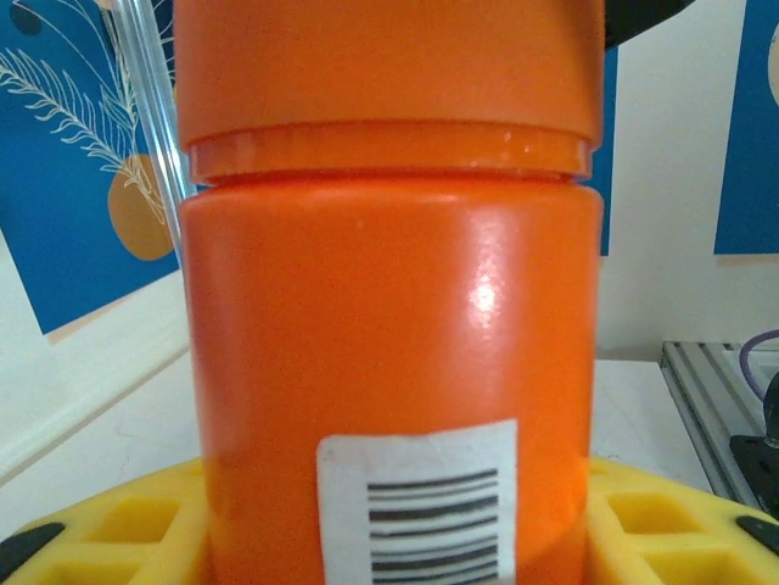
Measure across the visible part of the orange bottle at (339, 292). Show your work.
Real span ≈ 5.1 cm
Endpoints: (186, 292), (597, 292)
Apparent span = 597 - 186 = 411 px
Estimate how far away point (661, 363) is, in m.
0.656
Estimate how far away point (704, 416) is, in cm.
49.9
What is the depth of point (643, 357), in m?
0.669
